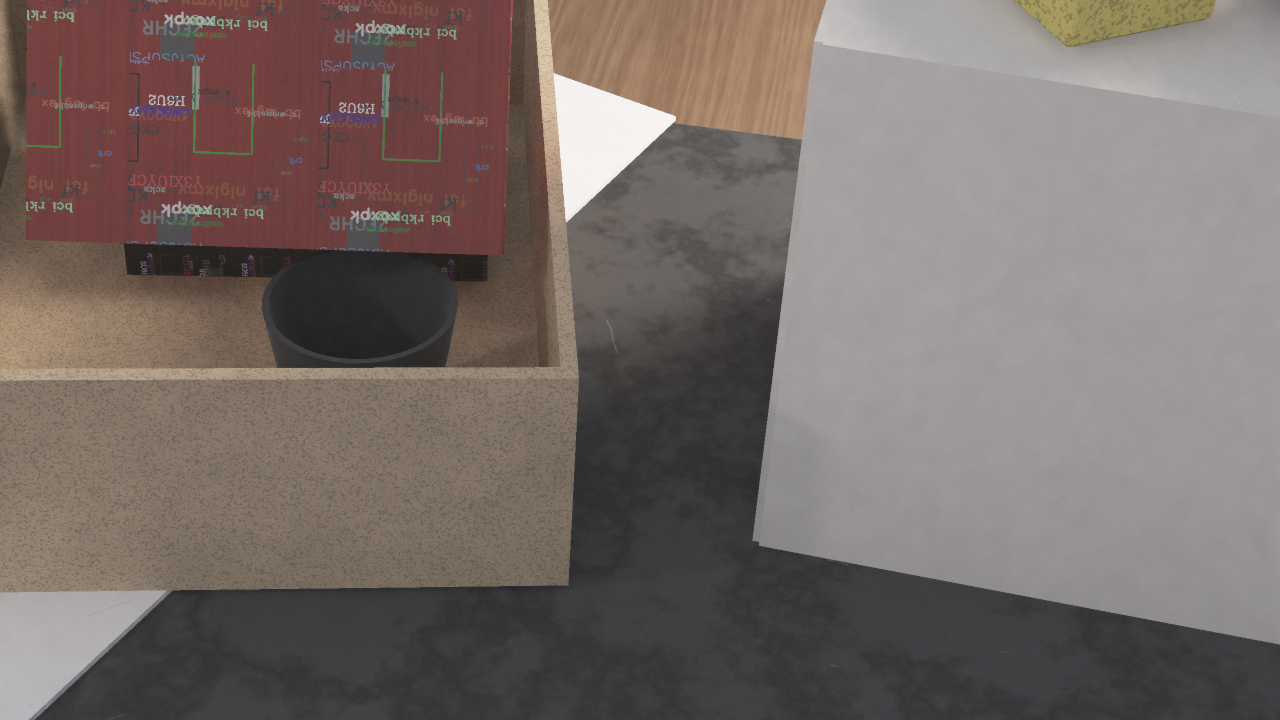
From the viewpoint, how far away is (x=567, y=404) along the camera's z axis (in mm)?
906

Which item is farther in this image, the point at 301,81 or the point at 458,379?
the point at 301,81

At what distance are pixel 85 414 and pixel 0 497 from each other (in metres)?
0.060

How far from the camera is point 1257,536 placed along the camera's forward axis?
3.080 ft

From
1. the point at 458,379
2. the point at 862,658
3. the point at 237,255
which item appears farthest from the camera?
the point at 237,255

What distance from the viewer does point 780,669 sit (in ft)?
3.099

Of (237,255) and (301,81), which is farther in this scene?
(237,255)

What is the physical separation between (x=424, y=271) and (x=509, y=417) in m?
0.126

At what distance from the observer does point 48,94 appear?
0.953 m

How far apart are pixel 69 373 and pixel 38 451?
42mm

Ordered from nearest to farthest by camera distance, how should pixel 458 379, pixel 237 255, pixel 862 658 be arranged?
pixel 458 379 < pixel 862 658 < pixel 237 255

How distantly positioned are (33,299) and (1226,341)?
59.0 centimetres

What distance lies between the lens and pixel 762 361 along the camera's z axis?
1110 mm

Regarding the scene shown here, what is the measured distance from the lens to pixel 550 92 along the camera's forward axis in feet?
3.501

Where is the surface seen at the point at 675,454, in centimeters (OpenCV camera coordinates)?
(1.7, 4.6, 105.0)

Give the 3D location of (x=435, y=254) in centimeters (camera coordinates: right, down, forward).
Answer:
(-10.6, -5.4, 112.5)

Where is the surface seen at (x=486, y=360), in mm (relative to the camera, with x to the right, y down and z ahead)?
(-77, 0, 1088)

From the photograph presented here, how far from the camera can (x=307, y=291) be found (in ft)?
3.311

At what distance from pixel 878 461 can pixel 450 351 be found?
246mm

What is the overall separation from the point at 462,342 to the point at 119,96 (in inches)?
8.87

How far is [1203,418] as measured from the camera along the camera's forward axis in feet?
2.975

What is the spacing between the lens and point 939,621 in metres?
0.973
